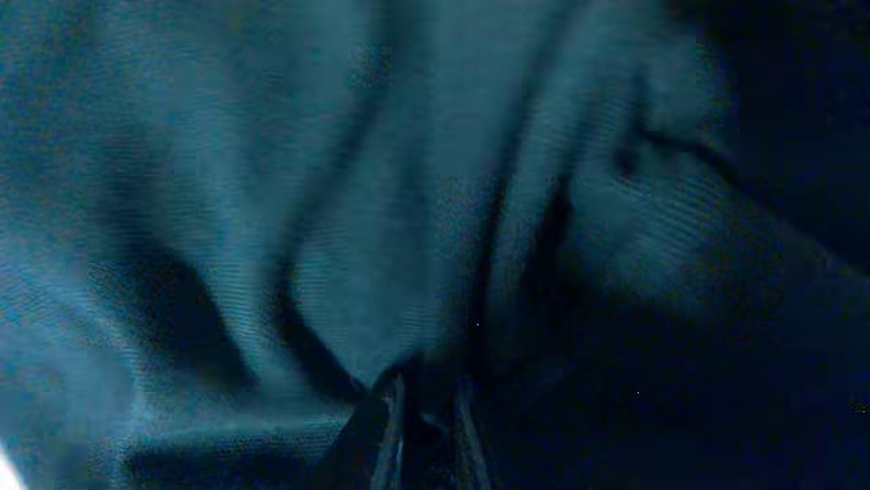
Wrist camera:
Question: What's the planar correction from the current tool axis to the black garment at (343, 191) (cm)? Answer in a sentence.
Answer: Aligning the claw with the black garment at (343, 191) in the gripper's own frame takes 2.1 cm left and 3.9 cm up.

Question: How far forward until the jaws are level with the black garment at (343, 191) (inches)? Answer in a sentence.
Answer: In the pointing direction, the distance still to close between the jaws and the black garment at (343, 191) is 1.1 in.

